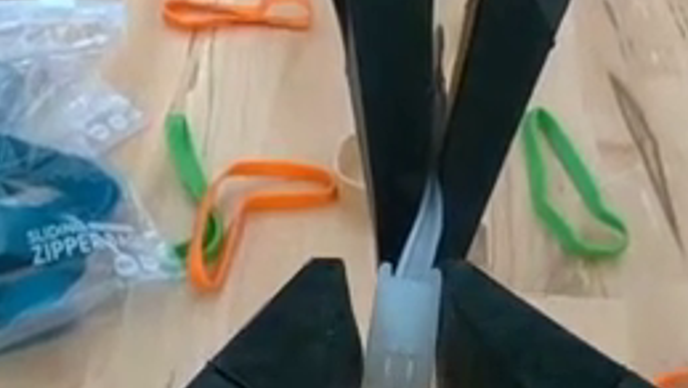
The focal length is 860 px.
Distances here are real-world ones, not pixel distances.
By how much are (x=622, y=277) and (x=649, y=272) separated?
0.010 m

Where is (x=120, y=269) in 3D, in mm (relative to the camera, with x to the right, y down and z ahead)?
(-75, 25, 287)

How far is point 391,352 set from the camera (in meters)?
0.104

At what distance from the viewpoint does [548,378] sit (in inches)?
2.94

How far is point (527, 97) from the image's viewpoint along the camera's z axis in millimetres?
117

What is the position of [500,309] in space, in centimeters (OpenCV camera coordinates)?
(1.6, 1.2, 9.1)

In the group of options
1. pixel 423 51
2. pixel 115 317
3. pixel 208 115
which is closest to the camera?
pixel 423 51

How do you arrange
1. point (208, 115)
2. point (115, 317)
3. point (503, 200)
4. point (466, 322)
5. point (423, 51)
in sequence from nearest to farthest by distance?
point (466, 322) < point (423, 51) < point (115, 317) < point (503, 200) < point (208, 115)

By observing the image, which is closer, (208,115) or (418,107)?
(418,107)

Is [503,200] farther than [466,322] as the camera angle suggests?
Yes

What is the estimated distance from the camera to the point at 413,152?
0.117 metres

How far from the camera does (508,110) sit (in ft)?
0.384

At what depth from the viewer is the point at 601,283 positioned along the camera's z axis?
1.006ft

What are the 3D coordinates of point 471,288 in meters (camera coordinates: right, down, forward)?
(0.014, 0.010, 0.097)

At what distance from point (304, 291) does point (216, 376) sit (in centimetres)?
2.3

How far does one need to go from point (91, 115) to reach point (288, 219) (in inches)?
3.70

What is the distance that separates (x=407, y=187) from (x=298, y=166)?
22.4 cm

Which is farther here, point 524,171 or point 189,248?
point 524,171

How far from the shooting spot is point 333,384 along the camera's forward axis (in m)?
0.076

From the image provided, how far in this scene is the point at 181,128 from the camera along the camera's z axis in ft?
1.167

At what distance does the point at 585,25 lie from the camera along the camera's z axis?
1.351 ft

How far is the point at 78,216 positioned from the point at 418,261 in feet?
0.653

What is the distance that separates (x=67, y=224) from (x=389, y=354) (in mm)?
204
